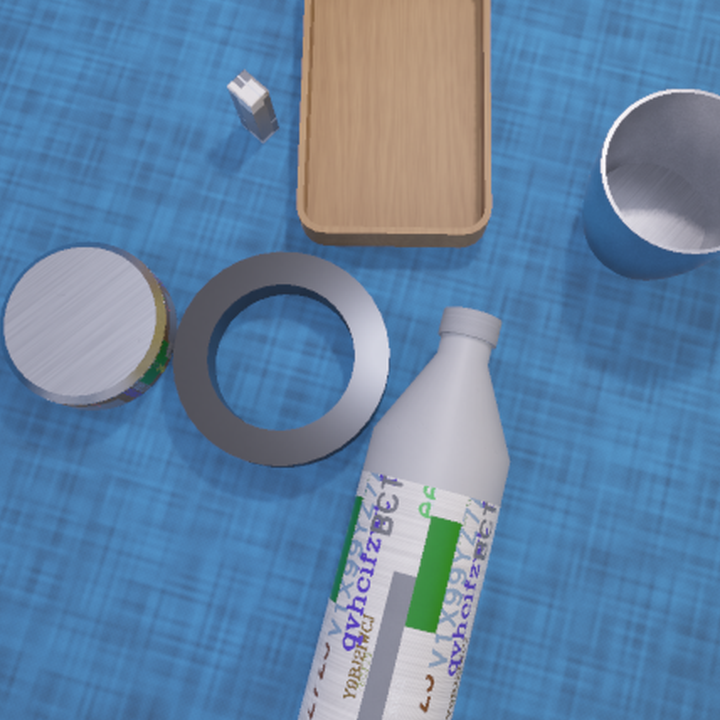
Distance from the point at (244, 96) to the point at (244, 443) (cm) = 17.7
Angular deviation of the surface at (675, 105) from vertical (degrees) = 1
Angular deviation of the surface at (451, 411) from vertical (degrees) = 64
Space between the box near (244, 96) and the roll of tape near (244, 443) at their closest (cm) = 7.1
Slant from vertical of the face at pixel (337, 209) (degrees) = 90
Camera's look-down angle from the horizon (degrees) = 81
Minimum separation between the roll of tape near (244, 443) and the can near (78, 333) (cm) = 0.4
